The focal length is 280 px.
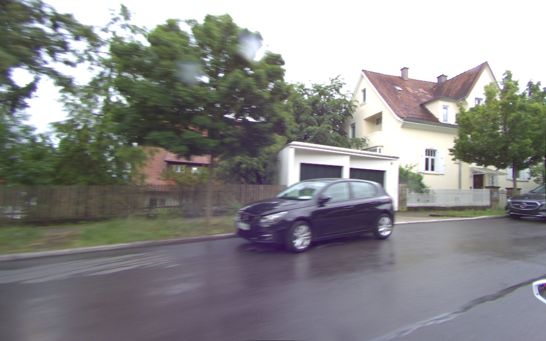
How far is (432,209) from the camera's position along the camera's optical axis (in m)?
15.7

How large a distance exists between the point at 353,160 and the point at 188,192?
8.59 metres

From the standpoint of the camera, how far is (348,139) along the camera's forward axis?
21.7 metres

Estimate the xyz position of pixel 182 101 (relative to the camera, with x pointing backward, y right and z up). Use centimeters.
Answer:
(-636, -211, 155)

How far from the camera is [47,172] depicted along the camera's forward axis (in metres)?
11.0

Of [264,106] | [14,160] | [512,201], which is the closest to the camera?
[264,106]

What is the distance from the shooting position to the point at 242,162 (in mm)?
13009

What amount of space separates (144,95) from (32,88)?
46.4 feet

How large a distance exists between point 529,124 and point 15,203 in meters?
19.1

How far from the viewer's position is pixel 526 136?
501 inches

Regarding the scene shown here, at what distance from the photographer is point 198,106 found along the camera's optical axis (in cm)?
647

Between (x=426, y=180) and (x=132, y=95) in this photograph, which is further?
(x=426, y=180)

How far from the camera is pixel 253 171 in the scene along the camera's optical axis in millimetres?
14689

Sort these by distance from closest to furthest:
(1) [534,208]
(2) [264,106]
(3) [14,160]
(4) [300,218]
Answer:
(4) [300,218], (2) [264,106], (3) [14,160], (1) [534,208]

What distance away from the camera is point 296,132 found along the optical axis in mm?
22750

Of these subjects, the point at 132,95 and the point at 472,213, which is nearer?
the point at 132,95

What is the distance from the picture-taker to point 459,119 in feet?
46.2

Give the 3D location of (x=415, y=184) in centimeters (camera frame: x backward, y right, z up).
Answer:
(-1597, 801, -67)

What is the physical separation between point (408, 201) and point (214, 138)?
496 inches

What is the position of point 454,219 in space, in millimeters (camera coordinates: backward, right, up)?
(-10122, 6486, -1646)

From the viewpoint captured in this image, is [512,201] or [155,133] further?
[512,201]

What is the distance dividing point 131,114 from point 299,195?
14.3ft

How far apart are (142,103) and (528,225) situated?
463 inches
